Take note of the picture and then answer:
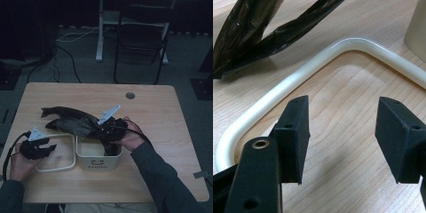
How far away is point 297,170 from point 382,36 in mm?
168

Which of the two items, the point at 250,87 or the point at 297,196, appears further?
the point at 250,87

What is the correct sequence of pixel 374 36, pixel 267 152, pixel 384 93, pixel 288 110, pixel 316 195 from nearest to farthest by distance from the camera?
1. pixel 267 152
2. pixel 288 110
3. pixel 316 195
4. pixel 384 93
5. pixel 374 36

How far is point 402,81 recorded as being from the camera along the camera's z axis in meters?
0.168

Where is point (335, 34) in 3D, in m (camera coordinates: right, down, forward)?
(0.017, -0.074, 0.197)

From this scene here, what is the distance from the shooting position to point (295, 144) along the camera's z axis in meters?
0.075

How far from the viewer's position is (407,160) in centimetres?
7.5

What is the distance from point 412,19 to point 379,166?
133mm

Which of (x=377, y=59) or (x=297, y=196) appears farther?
(x=377, y=59)

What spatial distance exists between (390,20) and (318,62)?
0.102m

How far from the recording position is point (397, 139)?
8.1cm

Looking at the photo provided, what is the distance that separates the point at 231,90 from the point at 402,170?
148mm

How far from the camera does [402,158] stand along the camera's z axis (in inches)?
2.98

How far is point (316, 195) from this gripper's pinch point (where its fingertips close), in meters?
0.056

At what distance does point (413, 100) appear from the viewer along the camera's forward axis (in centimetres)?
15.9

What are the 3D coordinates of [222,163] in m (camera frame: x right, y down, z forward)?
(-0.063, 0.037, 0.126)

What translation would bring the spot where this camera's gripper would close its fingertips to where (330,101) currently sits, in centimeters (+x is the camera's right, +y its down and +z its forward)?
(-0.4, -1.2, 4.8)

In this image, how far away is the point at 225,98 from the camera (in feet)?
0.543

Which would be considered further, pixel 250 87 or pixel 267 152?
pixel 250 87

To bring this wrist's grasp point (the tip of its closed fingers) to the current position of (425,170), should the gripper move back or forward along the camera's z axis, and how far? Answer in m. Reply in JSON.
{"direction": "back", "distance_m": 0.043}

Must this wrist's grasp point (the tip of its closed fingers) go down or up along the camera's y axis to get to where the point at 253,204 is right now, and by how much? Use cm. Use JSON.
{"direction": "down", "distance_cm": 1.8}

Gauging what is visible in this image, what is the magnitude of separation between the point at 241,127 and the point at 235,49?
6.3 centimetres

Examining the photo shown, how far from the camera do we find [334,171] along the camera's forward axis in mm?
134

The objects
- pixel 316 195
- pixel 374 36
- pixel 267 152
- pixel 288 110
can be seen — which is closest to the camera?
pixel 267 152

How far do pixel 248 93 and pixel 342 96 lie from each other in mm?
80

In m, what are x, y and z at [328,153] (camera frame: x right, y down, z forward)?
(0.007, 0.034, 0.141)

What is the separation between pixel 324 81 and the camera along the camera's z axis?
17.0 cm
